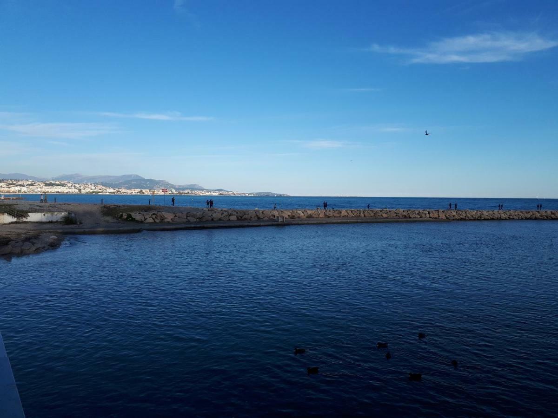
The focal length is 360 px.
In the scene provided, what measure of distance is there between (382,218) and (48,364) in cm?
7274

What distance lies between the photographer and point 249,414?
9461 mm

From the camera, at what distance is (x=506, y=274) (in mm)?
26328

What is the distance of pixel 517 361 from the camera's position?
12.4m

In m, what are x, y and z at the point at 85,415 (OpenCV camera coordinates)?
(-4.96, 5.30, 9.25)

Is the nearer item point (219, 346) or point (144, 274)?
point (219, 346)

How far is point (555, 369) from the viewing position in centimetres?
1194

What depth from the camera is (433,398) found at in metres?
10.2

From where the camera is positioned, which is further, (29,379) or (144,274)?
(144,274)

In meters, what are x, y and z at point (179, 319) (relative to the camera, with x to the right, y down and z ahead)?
(-4.47, 4.97, 16.19)

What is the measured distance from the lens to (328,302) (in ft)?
62.1

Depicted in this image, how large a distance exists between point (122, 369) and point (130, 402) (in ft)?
6.99

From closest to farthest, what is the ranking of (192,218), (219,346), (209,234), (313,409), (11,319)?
(313,409) → (219,346) → (11,319) → (209,234) → (192,218)

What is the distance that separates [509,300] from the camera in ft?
63.8

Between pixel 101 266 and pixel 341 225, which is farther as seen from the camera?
pixel 341 225

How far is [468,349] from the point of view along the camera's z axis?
13383 mm

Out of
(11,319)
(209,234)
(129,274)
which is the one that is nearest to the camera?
(11,319)

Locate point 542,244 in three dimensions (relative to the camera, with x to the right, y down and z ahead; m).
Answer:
(31.93, 4.26, 43.78)

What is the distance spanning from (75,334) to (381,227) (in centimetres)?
5471

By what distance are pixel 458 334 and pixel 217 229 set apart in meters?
43.0

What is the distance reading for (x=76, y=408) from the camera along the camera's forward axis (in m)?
9.58

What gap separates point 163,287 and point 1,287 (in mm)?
9297

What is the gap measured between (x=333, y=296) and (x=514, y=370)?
374 inches
